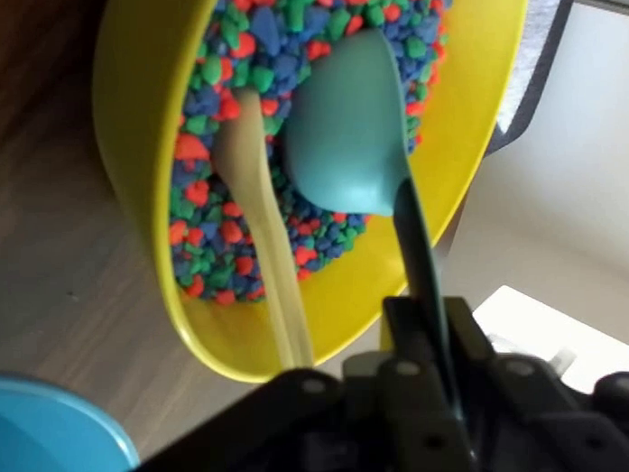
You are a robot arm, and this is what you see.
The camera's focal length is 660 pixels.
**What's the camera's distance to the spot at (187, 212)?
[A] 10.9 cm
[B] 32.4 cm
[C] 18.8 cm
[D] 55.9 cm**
C

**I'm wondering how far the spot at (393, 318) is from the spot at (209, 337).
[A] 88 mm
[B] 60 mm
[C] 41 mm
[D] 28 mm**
B

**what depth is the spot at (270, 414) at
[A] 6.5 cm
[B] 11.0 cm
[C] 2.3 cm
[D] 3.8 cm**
B

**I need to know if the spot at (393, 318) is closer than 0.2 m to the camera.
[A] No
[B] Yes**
B

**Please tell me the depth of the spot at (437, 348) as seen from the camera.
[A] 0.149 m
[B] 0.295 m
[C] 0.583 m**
A

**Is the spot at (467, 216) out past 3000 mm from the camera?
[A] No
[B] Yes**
A

